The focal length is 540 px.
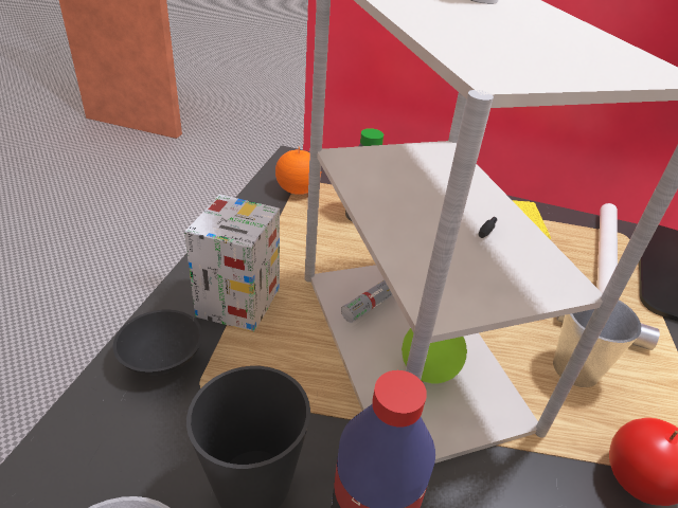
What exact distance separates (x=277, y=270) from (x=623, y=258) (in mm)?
367

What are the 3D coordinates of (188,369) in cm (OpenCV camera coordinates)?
(-14.9, 11.5, 54.7)

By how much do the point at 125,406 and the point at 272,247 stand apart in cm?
20.6

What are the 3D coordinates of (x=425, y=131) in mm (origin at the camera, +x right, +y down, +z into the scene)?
(162, -230, 1000)

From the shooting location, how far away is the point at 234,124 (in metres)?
2.579

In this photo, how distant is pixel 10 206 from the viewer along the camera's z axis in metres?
1.940

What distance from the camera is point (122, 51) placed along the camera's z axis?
224.1cm

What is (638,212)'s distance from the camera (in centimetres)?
96.7

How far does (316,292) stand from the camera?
0.639 meters

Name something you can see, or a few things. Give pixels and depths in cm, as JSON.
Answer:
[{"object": "bottle", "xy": [386, 449], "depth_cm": 31.1}, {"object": "battery", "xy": [366, 302], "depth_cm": 60.0}, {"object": "bowl", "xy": [158, 342], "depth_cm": 56.8}, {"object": "cup", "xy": [248, 434], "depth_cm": 46.6}]

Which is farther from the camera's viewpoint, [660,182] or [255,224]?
[255,224]

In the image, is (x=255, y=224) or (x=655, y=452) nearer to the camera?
(x=655, y=452)

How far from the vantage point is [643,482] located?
16.89 inches

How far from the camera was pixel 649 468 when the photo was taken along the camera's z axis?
1.396ft

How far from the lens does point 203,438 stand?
420mm

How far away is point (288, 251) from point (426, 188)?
251 mm

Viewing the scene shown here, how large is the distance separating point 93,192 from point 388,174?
1795mm
